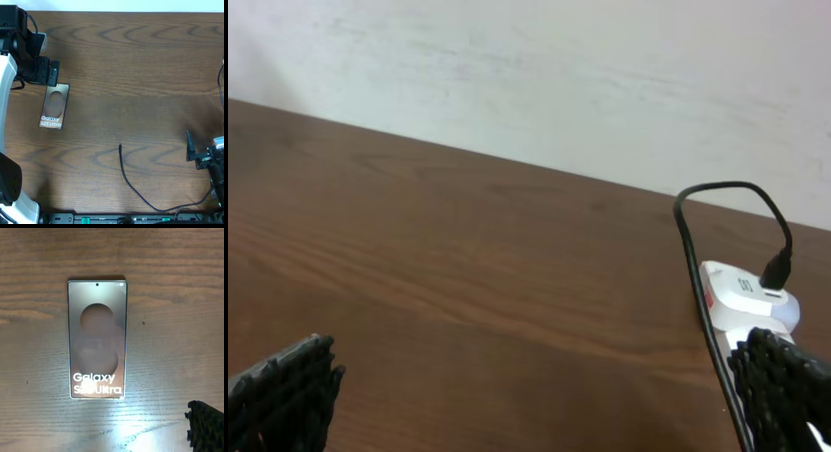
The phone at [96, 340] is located 18.0 cm from the end effector's fingertips.
